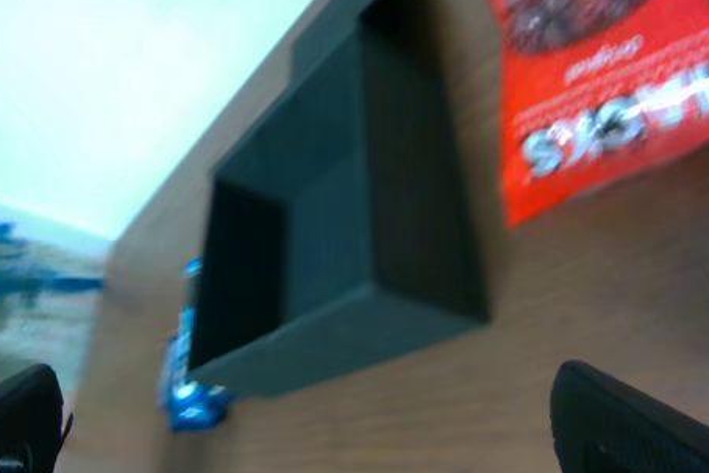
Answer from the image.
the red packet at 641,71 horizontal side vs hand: Right
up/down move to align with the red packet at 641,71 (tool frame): Up 4.1 centimetres
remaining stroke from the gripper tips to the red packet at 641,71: 14.2 centimetres
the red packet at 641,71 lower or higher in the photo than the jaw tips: Higher
